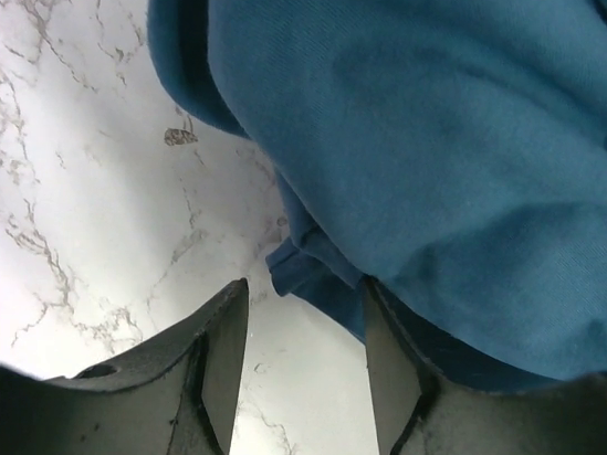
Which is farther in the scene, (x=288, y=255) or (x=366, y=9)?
(x=288, y=255)

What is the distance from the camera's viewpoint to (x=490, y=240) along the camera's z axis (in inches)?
4.67

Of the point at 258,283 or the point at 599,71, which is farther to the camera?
the point at 258,283

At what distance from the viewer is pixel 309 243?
139mm

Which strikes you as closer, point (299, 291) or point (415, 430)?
point (415, 430)

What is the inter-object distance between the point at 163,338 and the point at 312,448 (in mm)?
124

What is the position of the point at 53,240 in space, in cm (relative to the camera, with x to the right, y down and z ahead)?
(-8.6, 0.4, 14.8)

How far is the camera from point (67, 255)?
0.493 ft

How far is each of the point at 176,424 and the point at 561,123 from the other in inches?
4.35

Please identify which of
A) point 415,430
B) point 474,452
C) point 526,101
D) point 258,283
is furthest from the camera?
point 258,283

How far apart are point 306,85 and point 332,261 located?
0.204 feet

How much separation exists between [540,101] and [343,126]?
1.98 inches

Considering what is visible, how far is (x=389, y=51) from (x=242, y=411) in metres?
0.147

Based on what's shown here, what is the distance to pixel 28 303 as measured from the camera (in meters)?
0.153

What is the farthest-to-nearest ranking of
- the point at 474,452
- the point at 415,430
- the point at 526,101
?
the point at 526,101 → the point at 415,430 → the point at 474,452

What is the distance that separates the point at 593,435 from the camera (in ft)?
0.111

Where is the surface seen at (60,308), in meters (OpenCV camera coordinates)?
(-0.087, 0.029, 0.155)

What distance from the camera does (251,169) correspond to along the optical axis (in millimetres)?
151

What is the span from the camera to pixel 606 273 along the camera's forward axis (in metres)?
0.117

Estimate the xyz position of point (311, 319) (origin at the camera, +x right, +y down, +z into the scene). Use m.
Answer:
(0.003, 0.036, 0.170)

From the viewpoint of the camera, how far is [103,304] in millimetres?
157

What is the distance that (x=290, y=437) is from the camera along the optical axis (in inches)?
7.21
